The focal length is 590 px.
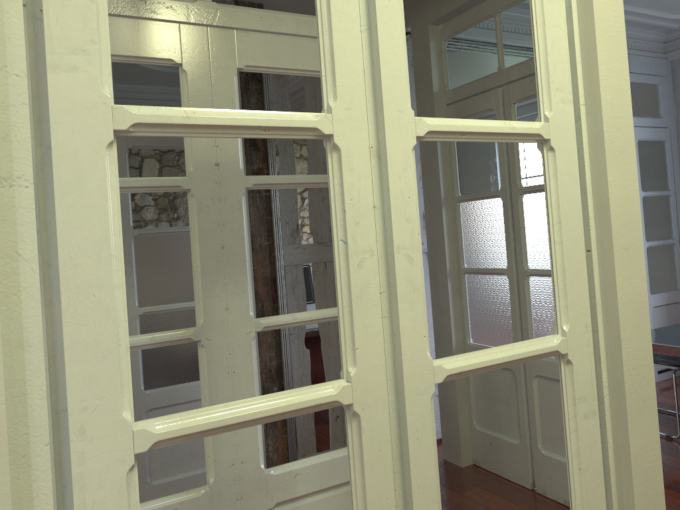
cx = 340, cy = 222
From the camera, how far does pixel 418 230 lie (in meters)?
1.04

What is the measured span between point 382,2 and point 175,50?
0.88 m

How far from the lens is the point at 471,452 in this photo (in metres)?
3.54

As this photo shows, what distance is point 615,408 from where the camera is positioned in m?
1.23

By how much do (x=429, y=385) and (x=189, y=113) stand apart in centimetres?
60

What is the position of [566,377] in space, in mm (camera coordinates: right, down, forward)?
(461, 317, 1200)

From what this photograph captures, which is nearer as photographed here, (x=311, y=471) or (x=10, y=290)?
(x=10, y=290)

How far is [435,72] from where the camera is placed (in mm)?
3570

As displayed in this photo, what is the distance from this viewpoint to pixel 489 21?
325 centimetres

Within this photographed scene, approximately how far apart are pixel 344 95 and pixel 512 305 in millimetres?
2490

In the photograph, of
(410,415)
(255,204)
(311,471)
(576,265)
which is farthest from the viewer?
(255,204)

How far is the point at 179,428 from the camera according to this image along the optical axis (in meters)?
0.82

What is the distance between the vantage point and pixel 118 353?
78cm

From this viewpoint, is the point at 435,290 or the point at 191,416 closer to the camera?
the point at 191,416

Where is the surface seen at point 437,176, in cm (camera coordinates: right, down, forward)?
(59, -28, 356)

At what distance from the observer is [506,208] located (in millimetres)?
3186

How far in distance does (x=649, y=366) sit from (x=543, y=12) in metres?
0.78

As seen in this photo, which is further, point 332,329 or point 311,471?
point 332,329

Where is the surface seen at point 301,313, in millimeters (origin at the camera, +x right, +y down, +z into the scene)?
(-121, 291, 1866)

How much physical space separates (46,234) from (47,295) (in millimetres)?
80

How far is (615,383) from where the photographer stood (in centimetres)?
123

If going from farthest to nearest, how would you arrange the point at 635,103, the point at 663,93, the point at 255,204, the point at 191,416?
the point at 635,103 → the point at 663,93 → the point at 255,204 → the point at 191,416

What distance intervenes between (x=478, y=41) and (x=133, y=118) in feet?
9.43
